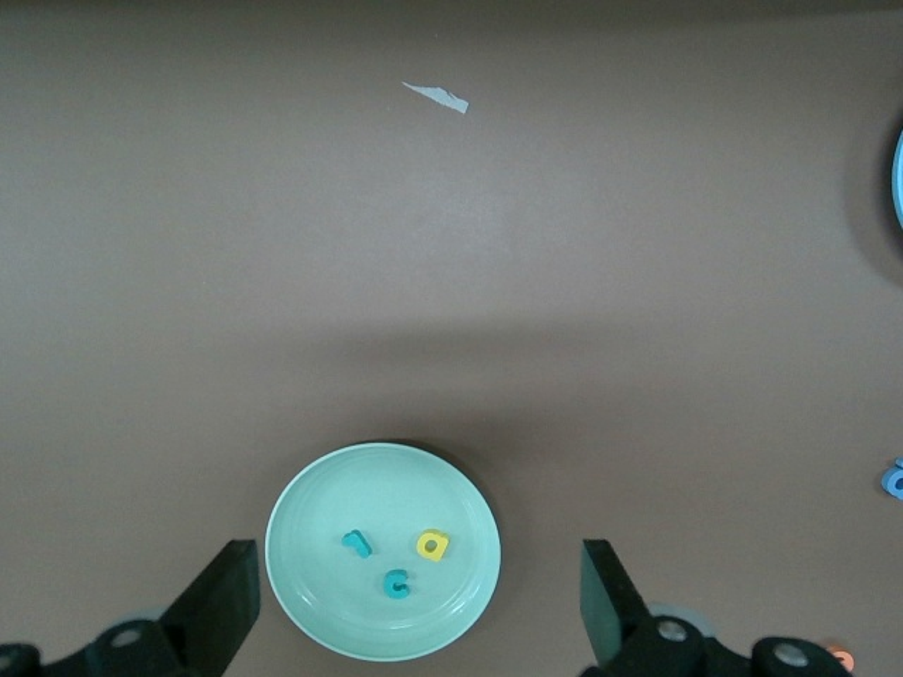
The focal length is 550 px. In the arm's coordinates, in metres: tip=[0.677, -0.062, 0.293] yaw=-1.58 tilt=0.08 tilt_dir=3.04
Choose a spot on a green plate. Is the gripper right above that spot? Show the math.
Green plate: at (354, 492)
Going straight down, the gripper lands at: (446, 359)
Error right in the picture ≈ -0.082 m
Error up in the picture ≈ -0.115 m
Picture right, in the arm's axes = (cos(yaw), sin(yaw)) = (cos(-1.58), sin(-1.58)) = (-0.009, -1.000)
Picture up, in the arm's axes = (-sin(yaw), cos(yaw)) = (1.000, -0.009)
Move = error right · picture right + error up · picture up = -0.082 · (-0.009, -1.000) + (-0.115) · (1.000, -0.009) = (-0.114, 0.083) m
Target = tip + move = (0.677, -0.062) + (-0.114, 0.083) = (0.563, 0.021) m
Length of the move = √((-0.114)² + 0.083²) = 0.141 m
Lined up (within 0.02 m)? 0.141 ≥ 0.02, so no
